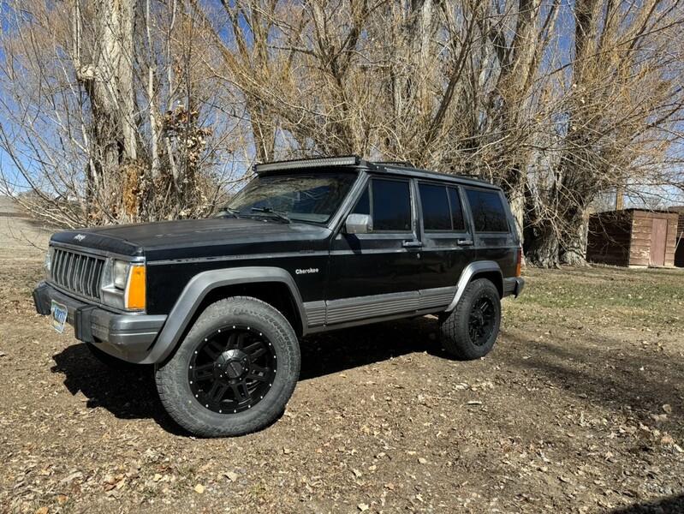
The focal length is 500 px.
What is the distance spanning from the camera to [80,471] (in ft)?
9.71

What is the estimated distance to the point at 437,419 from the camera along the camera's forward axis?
3902 mm

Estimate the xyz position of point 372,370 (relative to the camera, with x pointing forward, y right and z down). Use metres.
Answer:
(4.98, 0.31, 1.13)

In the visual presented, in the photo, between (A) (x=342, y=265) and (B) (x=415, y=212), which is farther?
(B) (x=415, y=212)

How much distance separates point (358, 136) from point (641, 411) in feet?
21.2

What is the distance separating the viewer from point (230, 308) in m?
3.35

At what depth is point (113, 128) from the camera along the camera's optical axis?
6.97 metres

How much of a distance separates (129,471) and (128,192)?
196 inches

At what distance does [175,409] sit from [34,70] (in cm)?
554

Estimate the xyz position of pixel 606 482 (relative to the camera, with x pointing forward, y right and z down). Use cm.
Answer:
(308, 162, 138)

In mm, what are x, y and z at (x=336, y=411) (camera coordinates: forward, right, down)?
(3965, -47, 1221)

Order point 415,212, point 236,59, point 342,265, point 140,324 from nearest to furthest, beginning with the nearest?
1. point 140,324
2. point 342,265
3. point 415,212
4. point 236,59

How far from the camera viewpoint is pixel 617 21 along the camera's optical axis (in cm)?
1048

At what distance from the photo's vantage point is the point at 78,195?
696cm

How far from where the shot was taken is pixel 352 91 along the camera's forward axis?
9.27 meters

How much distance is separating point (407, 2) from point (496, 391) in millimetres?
8413

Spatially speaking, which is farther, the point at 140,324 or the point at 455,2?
the point at 455,2

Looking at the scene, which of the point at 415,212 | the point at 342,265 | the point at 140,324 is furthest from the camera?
the point at 415,212

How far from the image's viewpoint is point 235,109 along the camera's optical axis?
872cm

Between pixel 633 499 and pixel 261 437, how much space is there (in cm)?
232

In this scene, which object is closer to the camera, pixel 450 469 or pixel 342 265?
pixel 450 469

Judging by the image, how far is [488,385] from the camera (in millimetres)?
4652

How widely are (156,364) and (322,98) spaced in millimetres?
7066
